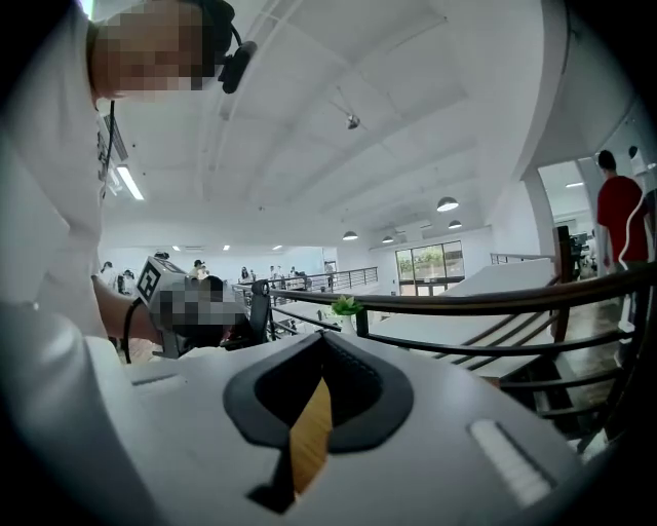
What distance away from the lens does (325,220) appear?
6481 mm

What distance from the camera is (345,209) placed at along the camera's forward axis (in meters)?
6.216

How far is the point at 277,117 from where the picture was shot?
6.848ft

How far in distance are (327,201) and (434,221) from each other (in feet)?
16.893

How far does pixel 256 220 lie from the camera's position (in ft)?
16.382

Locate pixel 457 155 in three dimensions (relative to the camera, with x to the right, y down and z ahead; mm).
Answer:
(3551, -2802, 2983)

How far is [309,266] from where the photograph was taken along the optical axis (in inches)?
287.74

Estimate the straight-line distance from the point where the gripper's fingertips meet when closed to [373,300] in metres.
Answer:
0.794

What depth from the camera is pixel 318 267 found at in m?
7.294

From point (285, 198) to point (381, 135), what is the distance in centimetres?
348.8

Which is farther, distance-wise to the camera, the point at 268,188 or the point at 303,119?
the point at 268,188

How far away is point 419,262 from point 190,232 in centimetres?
983.7

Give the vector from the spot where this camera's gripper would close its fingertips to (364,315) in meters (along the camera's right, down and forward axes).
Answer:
(0.242, 0.294, 0.792)

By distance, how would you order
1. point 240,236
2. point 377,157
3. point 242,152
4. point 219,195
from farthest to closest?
1. point 240,236
2. point 219,195
3. point 377,157
4. point 242,152

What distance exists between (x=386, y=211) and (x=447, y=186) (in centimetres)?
264.5

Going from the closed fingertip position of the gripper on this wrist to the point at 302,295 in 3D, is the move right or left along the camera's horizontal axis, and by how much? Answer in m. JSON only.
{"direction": "left", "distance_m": 0.209}

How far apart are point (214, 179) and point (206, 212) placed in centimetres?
151.7

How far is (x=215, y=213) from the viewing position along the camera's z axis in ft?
13.918

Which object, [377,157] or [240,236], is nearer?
[377,157]

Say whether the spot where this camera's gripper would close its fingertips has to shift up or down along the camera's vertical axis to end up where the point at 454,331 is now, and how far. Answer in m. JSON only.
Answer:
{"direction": "down", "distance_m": 0.887}

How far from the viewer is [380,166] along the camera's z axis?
12.495 ft

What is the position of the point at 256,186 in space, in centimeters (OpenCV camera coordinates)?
(-203.6, -210.7, 404.9)

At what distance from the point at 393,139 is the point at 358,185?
1.951 metres

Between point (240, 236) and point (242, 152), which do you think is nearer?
point (242, 152)

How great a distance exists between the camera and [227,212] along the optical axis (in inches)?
175.18

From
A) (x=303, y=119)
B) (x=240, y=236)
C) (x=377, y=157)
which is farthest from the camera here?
(x=240, y=236)

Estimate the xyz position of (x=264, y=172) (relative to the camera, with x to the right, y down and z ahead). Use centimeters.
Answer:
(-159.3, -223.7, 353.9)
